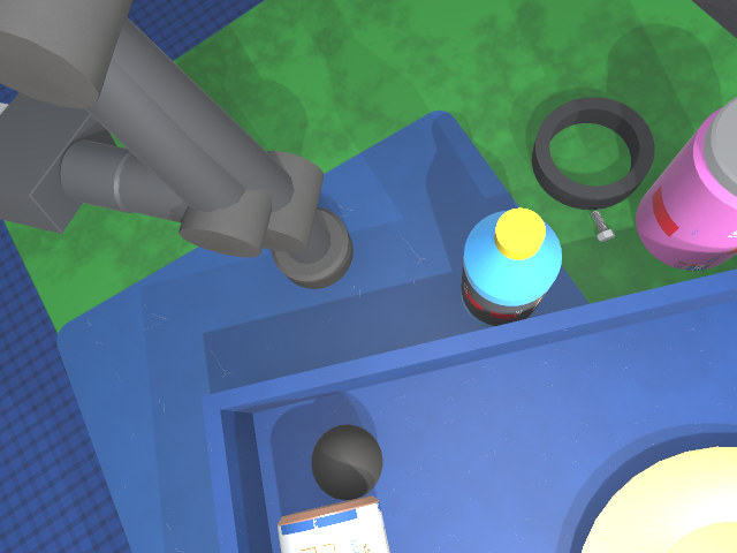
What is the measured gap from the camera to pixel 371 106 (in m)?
0.560

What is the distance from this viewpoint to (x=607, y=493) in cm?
43.1

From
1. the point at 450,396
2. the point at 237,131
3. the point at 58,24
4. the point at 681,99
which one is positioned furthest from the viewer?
the point at 681,99

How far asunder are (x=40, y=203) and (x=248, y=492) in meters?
0.259

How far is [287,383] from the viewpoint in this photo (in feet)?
1.369

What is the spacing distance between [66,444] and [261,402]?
99.7 centimetres

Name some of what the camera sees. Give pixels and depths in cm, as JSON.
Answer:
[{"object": "ball", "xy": [347, 462], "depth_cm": 41.1}, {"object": "bolt", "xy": [601, 227], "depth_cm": 48.4}, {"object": "bottle", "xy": [508, 266], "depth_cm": 35.9}]

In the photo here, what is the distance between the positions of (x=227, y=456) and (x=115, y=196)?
0.203 metres

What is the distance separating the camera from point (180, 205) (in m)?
0.357

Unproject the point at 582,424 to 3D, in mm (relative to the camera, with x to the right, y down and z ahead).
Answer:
(173, 120, 447)

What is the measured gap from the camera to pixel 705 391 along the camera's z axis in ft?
1.447

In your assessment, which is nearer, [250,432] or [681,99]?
[250,432]

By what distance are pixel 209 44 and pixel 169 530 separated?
19.44 inches

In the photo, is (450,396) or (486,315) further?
(450,396)

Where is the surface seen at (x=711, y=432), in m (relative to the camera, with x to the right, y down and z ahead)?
(0.268, 0.122, 0.432)

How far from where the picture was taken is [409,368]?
0.424 m

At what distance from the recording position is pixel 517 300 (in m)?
0.376

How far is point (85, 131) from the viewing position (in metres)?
0.387
